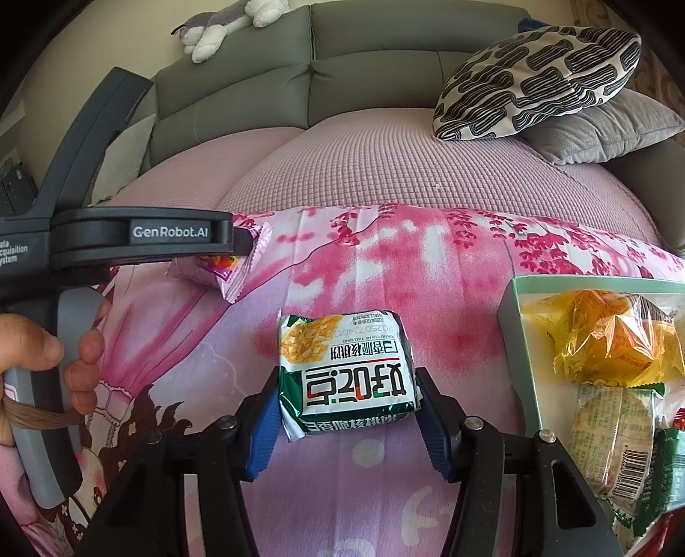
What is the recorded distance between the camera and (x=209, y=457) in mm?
58

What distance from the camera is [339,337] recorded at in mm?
114

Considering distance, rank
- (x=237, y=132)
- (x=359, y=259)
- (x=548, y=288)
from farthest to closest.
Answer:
(x=237, y=132) > (x=359, y=259) > (x=548, y=288)

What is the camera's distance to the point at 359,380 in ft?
0.33

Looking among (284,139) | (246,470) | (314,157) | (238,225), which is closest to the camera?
(246,470)

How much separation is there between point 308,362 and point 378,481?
6.2 centimetres

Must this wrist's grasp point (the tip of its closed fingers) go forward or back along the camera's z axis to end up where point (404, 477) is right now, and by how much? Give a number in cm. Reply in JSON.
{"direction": "back", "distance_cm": 3.5}

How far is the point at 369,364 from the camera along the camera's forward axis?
0.343 feet

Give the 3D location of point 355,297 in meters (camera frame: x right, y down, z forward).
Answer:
(0.005, -0.003, 0.162)

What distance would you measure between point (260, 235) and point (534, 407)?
0.18m

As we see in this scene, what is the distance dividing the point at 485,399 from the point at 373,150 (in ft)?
1.04

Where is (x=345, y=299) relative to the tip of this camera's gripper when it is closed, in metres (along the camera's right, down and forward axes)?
(-0.002, -0.038, 0.033)

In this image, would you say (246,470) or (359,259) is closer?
(246,470)

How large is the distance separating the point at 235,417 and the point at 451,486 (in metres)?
0.09

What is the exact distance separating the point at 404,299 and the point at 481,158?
0.798ft

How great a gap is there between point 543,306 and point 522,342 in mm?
37

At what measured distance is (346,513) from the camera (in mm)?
86

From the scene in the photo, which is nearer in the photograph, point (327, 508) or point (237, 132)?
point (327, 508)

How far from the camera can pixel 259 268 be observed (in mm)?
193

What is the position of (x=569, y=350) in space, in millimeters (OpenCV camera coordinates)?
(96, 21, 82)

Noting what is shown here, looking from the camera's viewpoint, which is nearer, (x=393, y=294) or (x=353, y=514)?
(x=353, y=514)

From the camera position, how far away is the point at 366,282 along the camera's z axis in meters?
0.17

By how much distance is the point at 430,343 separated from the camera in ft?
0.44

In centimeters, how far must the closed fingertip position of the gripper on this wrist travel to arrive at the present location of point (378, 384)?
3.3

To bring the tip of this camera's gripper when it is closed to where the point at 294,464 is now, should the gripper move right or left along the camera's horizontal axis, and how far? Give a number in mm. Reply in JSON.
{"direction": "left", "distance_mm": 25}

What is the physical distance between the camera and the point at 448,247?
17.4cm

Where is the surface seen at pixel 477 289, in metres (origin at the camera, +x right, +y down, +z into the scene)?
(0.081, -0.008, 0.151)
